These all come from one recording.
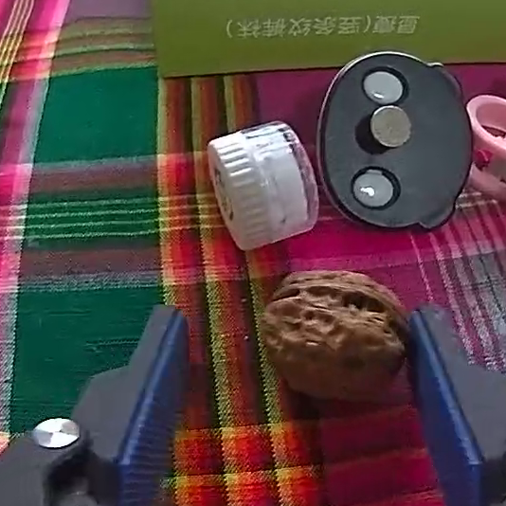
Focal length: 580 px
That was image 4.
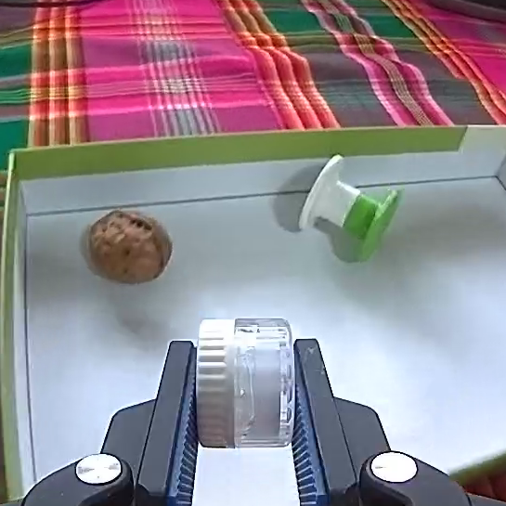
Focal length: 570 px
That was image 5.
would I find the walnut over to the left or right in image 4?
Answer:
right
